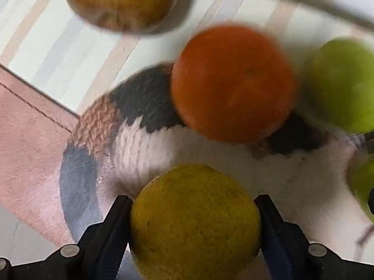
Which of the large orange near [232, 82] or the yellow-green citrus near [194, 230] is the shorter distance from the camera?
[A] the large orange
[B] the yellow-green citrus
B
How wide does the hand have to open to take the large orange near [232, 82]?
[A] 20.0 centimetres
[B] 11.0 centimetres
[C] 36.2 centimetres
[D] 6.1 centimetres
D
